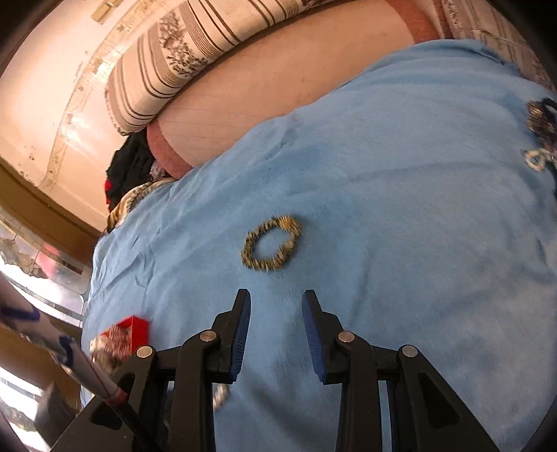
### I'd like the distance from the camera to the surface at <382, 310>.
roughly 5.2 in

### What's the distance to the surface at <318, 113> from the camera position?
roughly 11.5 in

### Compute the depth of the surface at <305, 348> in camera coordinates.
roughly 5.9 in

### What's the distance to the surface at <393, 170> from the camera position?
roughly 6.8 in

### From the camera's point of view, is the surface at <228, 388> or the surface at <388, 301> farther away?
the surface at <228, 388>

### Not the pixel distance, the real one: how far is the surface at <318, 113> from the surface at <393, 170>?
roughly 7.3 in

